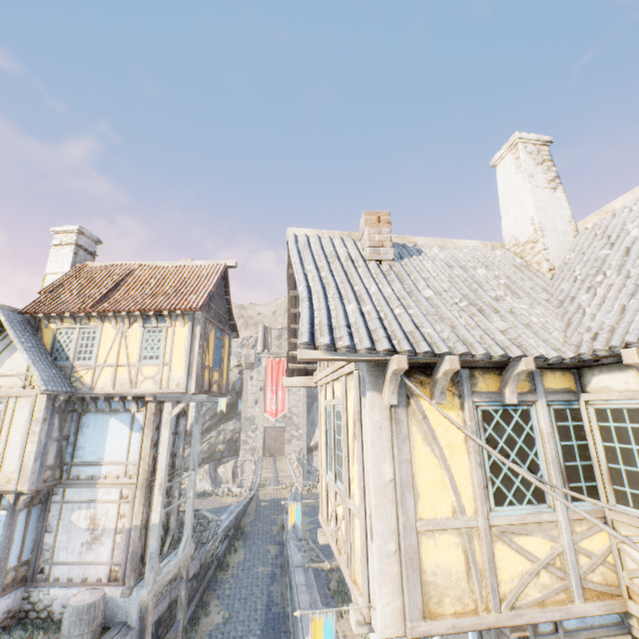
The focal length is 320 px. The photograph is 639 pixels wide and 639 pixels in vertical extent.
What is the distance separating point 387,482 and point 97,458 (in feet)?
38.7

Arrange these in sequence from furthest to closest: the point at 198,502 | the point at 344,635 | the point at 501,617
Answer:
the point at 198,502, the point at 344,635, the point at 501,617

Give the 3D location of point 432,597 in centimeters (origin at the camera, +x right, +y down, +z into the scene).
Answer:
(126, 310, 356)

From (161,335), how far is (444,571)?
1117 cm

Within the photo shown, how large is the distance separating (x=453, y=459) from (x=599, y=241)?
193 inches

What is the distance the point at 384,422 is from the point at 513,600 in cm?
240

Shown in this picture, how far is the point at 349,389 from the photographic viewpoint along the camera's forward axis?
4.90m

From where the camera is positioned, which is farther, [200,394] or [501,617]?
[200,394]

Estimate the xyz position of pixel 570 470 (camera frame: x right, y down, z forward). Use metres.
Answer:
(3.29, 1.98, 4.19)

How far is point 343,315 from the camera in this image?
13.8 feet

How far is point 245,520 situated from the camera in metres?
21.4

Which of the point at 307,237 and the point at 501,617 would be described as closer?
the point at 501,617

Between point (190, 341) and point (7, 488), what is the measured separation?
6964 millimetres

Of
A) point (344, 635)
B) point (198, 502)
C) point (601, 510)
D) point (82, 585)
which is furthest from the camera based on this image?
point (198, 502)

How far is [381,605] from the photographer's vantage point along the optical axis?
11.4 feet

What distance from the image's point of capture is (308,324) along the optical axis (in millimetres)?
3912

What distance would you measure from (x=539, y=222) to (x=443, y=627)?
6.97m

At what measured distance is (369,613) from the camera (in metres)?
3.66

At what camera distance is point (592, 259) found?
5410 millimetres

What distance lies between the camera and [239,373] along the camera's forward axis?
1923 inches

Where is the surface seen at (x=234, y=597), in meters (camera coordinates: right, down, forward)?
(-3.93, 12.80, 14.71)

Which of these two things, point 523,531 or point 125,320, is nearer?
point 523,531

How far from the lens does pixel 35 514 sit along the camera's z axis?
10.8 metres
